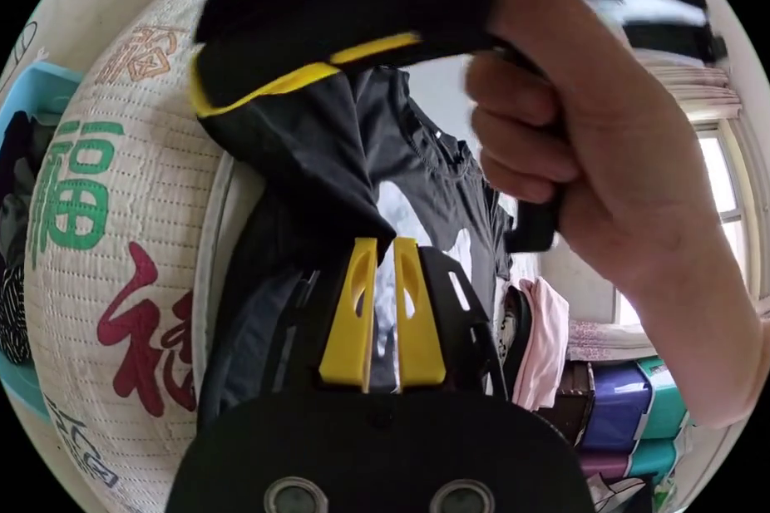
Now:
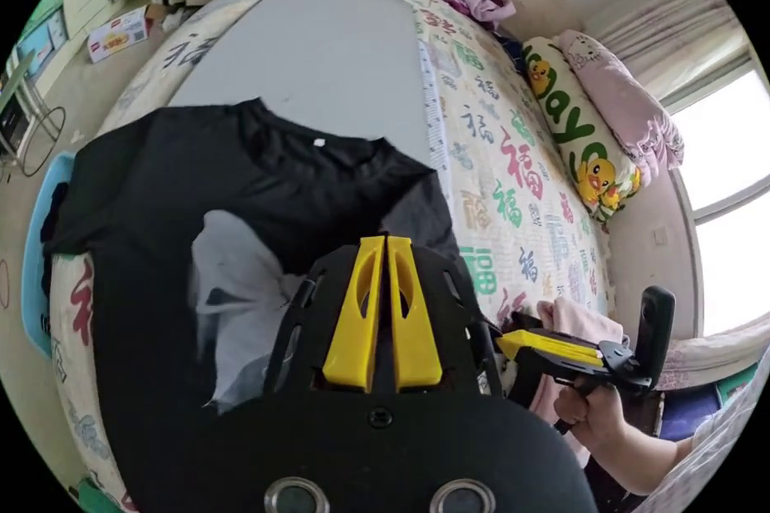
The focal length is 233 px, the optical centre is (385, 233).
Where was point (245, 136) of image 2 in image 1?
[394, 109]
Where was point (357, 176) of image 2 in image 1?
[457, 173]
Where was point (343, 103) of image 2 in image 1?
[436, 99]
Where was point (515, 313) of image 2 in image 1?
[511, 287]
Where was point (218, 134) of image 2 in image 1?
[370, 94]
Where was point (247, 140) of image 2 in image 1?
[396, 114]
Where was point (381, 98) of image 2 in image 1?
[451, 101]
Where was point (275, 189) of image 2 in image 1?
[420, 173]
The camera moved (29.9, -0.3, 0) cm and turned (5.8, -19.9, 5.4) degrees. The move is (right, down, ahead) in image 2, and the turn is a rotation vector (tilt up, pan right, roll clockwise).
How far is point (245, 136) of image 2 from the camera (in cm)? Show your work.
In image 1: (394, 109)
Lens distortion: too large to triangulate
Depth ≈ 28.4 cm
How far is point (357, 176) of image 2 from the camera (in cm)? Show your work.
In image 1: (457, 173)
Lens distortion: small
Without the rotation = (457, 173) rotated by (-5.8, 19.9, -5.4) degrees = (551, 177)
Disparity in x = 551 - 357 = 194 px
Pixels from centre = 551 - 385 = 166 px
Depth = (focal length × move right - pixels from centre × move ahead) / disparity = (233 × 29.9 - 166 × 0) / 194 = (6966.7 - 0) / 194 = 6966.7 / 194 = 35.9 cm
